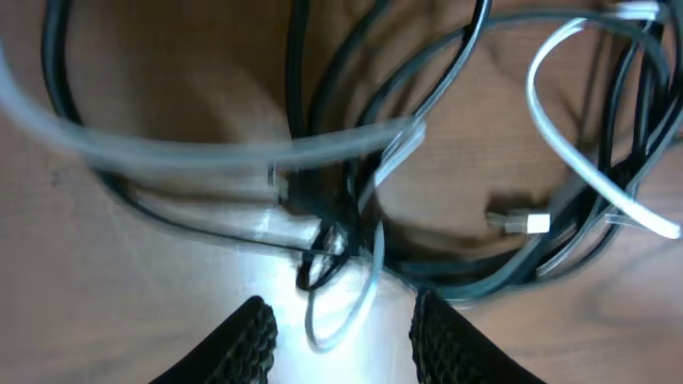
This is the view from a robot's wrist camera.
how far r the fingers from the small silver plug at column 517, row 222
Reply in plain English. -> The small silver plug at column 517, row 222 sits 109 millimetres from the gripper's fingertips.
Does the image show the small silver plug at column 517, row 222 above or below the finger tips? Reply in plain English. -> In the image, the small silver plug at column 517, row 222 is above the finger tips.
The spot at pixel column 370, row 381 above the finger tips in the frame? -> No.
